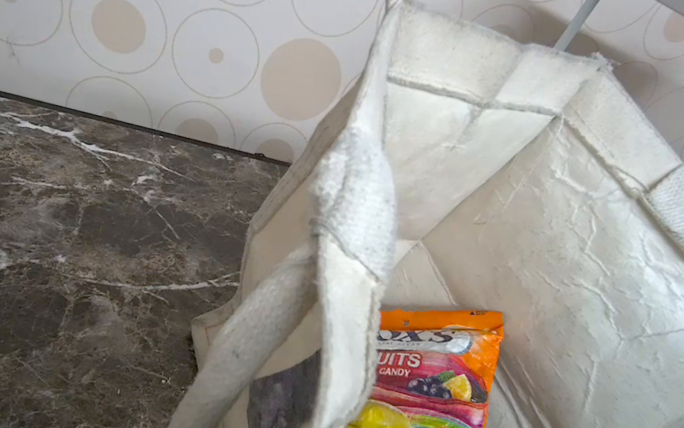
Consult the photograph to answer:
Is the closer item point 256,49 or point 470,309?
point 470,309

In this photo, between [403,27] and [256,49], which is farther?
[256,49]

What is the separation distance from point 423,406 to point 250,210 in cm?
30.3

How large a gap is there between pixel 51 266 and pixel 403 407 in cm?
30.0

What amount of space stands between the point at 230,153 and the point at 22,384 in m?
0.342

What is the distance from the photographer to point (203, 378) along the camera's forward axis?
0.097m

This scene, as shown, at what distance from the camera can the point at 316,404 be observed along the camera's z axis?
3.24 inches

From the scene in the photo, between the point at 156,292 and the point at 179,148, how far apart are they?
20.5cm

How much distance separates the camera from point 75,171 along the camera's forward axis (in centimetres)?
42.2

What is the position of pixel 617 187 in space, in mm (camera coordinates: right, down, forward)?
(145, -13, 255)

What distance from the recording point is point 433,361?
0.910 feet

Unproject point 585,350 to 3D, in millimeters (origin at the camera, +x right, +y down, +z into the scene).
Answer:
(139, 75, 274)

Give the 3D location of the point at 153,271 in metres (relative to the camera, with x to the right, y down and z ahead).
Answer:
(-0.177, 0.050, 0.386)

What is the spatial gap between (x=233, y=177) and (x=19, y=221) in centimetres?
23.3

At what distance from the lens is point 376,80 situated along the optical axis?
14.6cm

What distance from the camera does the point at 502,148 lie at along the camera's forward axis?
26.2cm

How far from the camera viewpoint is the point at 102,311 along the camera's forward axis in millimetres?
338

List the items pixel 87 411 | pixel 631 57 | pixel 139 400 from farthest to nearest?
pixel 631 57
pixel 139 400
pixel 87 411

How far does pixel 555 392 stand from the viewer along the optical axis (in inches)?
11.32

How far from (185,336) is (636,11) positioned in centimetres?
64.6

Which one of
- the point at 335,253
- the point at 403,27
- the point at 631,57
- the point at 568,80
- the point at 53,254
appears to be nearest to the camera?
the point at 335,253

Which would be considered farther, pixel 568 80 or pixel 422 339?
pixel 422 339

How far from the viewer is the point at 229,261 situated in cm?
43.4
